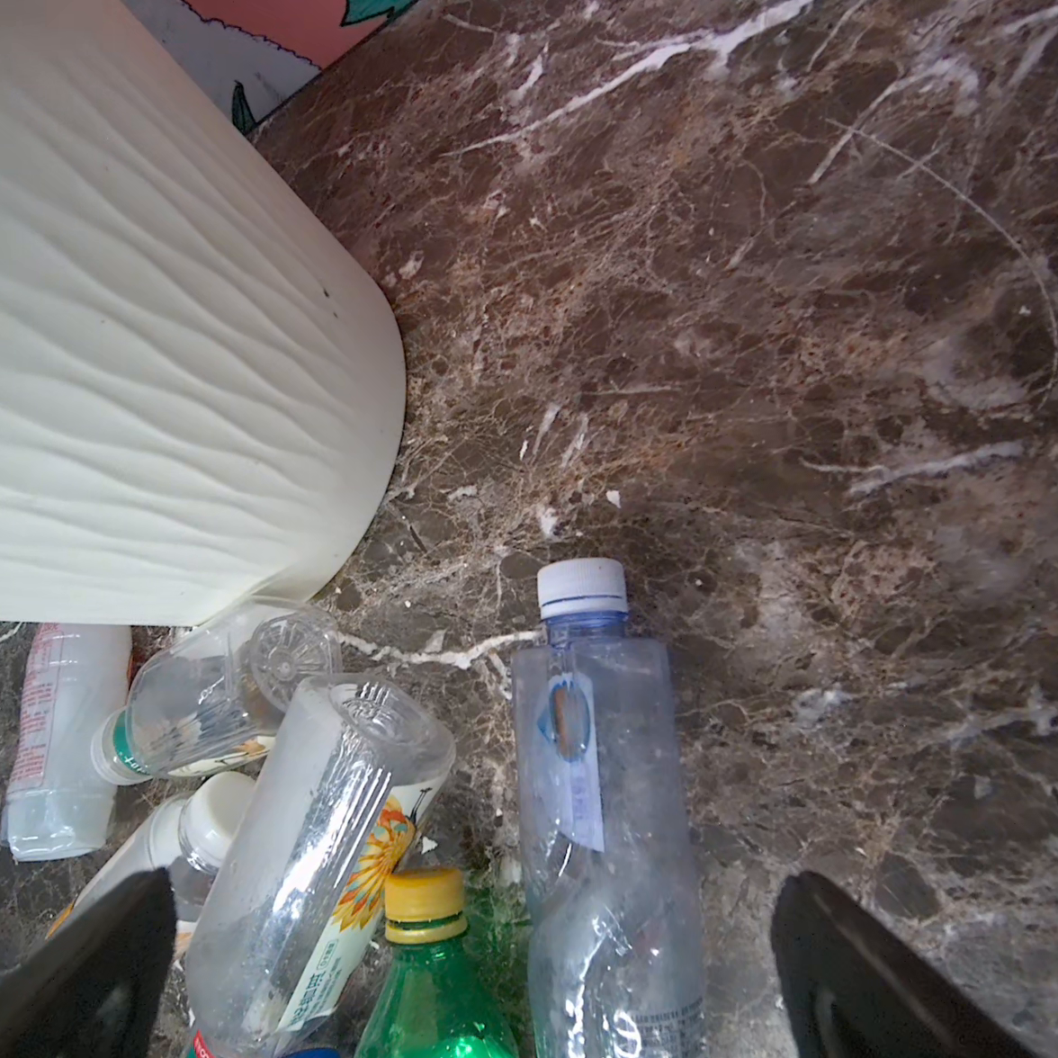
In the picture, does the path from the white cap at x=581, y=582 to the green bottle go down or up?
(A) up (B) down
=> B
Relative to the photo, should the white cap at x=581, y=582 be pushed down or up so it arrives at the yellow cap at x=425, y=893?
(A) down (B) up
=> A
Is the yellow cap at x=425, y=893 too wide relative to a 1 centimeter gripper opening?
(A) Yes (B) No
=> A
